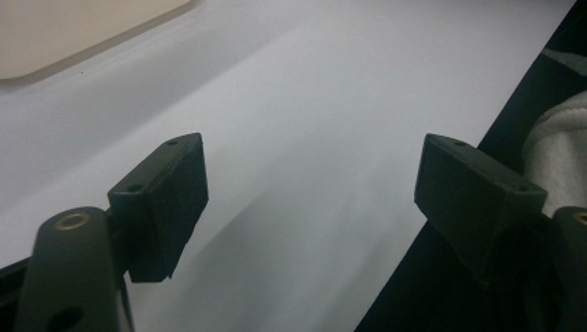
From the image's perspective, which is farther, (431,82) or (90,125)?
(431,82)

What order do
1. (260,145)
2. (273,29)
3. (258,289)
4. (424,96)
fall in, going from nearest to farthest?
1. (258,289)
2. (260,145)
3. (424,96)
4. (273,29)

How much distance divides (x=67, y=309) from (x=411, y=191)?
0.122 meters

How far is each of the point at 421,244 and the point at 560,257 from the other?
0.061 meters

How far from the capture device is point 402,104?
6.26 inches

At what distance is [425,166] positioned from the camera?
0.318 ft

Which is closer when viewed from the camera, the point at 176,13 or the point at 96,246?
the point at 96,246

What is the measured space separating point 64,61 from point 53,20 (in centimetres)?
2.8

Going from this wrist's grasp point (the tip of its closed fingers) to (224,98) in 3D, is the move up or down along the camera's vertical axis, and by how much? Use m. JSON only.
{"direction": "up", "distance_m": 0.030}

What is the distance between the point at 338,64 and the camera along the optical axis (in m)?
0.173

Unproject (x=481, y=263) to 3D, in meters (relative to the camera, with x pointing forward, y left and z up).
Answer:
(0.076, -0.048, -0.025)

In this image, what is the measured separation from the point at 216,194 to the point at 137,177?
52 millimetres

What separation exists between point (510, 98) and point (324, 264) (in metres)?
0.143

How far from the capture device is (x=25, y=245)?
11.0cm

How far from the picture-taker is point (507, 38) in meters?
0.196

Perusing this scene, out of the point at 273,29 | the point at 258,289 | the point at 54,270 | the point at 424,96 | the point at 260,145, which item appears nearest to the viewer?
the point at 54,270

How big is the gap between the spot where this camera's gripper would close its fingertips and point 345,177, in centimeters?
3.3

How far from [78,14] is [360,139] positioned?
146 mm

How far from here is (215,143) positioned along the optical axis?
0.139 m

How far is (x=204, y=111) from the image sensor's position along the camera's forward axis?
14.9cm

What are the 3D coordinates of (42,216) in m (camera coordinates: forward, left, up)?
(0.116, 0.098, -0.020)

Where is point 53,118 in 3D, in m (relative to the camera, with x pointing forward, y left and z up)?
(0.140, 0.113, 0.023)

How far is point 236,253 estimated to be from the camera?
0.113 m

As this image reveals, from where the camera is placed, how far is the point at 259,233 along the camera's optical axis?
118 mm

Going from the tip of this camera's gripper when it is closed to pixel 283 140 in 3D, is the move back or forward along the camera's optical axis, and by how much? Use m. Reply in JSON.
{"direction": "forward", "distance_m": 0.035}

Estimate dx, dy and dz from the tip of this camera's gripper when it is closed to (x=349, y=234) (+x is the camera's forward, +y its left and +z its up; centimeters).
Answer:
(1.2, -1.8, -3.2)
